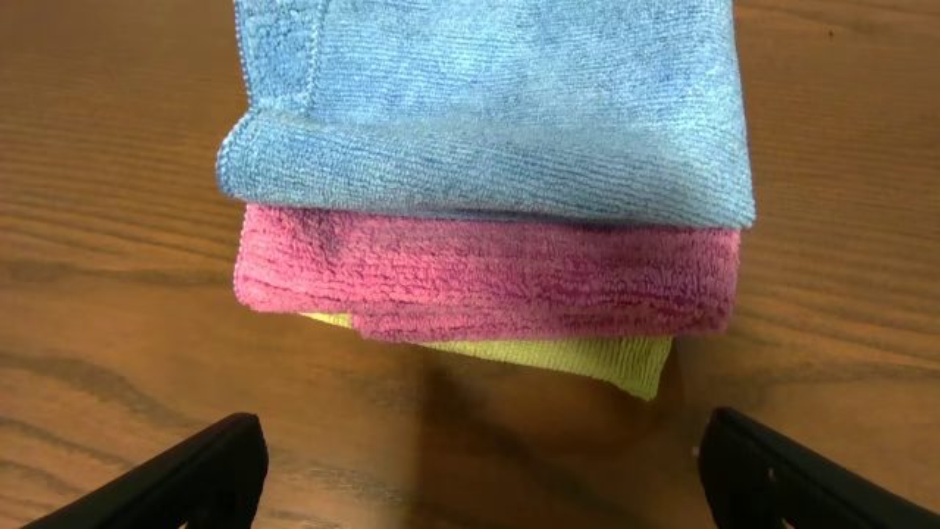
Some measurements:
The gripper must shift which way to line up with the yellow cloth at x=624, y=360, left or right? right
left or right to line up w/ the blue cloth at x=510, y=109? right
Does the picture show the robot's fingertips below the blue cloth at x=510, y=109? yes
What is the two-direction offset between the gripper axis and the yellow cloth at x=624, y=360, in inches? right: 2.0 in; down: 1.1 in
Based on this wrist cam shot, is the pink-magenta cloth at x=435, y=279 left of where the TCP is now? yes
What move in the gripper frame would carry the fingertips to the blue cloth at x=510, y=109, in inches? right: 0.4 in; up: 2.0 in; forward: 3.0 in
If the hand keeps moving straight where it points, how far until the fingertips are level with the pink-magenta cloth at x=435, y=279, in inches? 2.2 in
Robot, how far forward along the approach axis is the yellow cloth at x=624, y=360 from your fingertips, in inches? 2.4 in
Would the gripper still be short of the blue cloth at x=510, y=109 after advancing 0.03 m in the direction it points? yes
